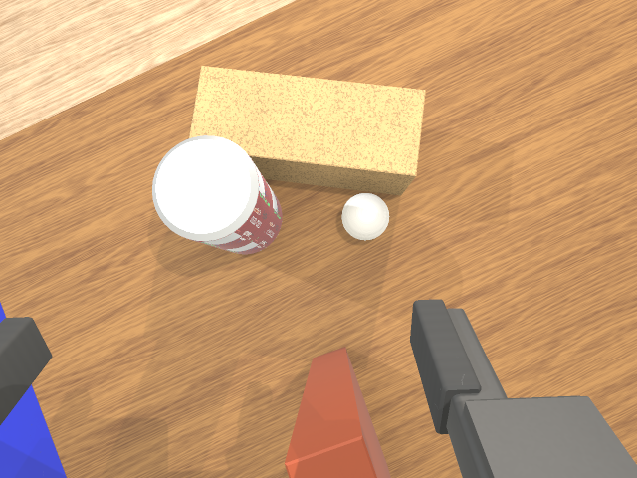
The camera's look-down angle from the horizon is 83 degrees.
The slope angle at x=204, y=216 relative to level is 0 degrees.
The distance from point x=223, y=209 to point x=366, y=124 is 5.1 inches.
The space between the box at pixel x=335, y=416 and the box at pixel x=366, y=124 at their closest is 5.4 inches.
